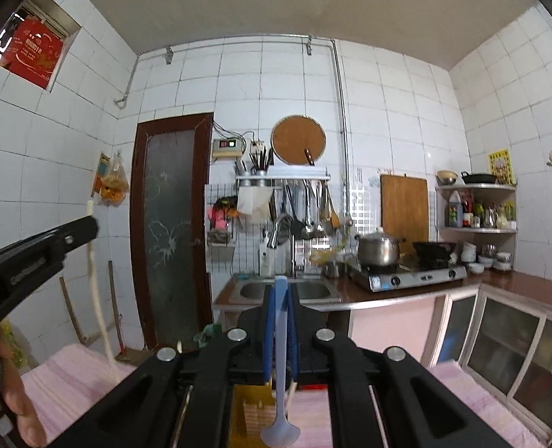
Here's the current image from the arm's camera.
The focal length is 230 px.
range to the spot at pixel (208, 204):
148 cm
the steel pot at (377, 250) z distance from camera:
110 cm
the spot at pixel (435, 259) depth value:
112 cm
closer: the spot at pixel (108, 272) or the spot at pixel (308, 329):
The spot at pixel (308, 329)
